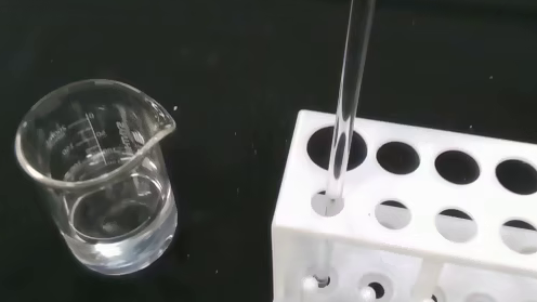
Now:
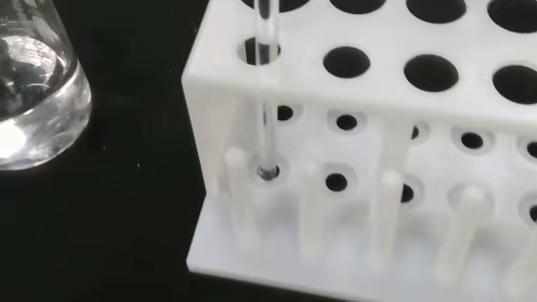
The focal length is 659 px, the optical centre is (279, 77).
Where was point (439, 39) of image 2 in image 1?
[460, 197]
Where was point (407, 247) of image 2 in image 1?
out of view
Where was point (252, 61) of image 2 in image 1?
[323, 212]
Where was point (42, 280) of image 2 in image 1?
out of view
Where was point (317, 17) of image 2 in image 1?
[369, 175]
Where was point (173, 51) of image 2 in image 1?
[239, 171]
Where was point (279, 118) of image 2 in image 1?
hidden
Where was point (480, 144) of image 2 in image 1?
hidden
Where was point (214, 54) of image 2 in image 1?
[295, 206]
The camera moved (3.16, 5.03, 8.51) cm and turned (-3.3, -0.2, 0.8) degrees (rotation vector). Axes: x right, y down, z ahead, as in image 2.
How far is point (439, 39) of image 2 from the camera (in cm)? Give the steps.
In image 1: (460, 197)
Lens distortion: small
With the camera's turn undone = (460, 197) rotated by (3.3, 0.2, -0.8) degrees = (462, 156)
Parallax in y = 156 - 39 = 117 px
Pixels from centre = 156 - 77 = 79 px
Depth = (focal length * move down - pixels from centre * move ahead) / parallax = (659 * 5.03 - 79 * 8.51) / 117 = (3314.77 - 672.29) / 117 = 2642.48 / 117 = 22.6 cm
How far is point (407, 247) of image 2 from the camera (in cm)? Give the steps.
In image 1: out of view, so can't triangulate
Depth by eye ~ 26.8 cm
